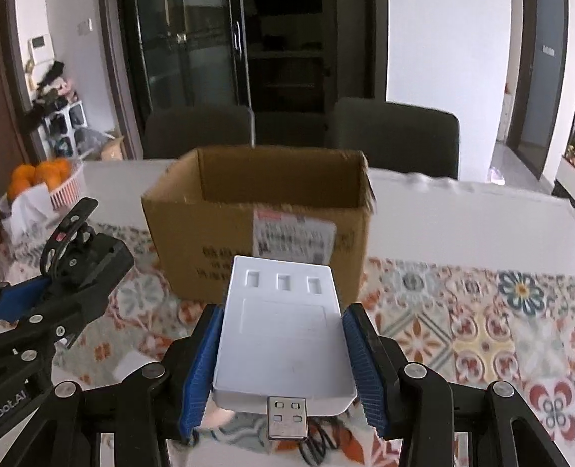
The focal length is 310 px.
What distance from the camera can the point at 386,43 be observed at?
113.9 centimetres

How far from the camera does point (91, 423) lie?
0.196 feet

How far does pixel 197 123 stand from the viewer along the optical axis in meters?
0.783

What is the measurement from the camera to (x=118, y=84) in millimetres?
1532

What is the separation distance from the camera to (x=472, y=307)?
0.352 metres

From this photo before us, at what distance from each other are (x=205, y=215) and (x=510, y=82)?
3.850m

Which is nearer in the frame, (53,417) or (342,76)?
(53,417)

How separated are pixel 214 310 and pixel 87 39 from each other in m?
2.141

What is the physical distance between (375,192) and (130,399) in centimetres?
58.3

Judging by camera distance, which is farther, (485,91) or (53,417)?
(485,91)

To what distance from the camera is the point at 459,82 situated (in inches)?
45.54

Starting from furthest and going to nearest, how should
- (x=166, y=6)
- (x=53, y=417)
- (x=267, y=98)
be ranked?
(x=267, y=98)
(x=166, y=6)
(x=53, y=417)

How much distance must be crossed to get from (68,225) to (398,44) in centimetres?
144.0

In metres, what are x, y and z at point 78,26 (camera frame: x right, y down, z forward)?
(-1.325, -1.322, 1.294)

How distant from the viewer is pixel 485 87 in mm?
1129

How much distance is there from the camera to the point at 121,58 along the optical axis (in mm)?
1471

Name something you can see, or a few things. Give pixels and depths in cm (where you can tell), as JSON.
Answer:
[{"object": "cable", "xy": [321, 444]}, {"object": "box label", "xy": [295, 239], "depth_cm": 28.7}]

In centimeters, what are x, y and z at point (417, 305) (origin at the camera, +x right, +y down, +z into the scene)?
(16.7, 9.2, 36.6)
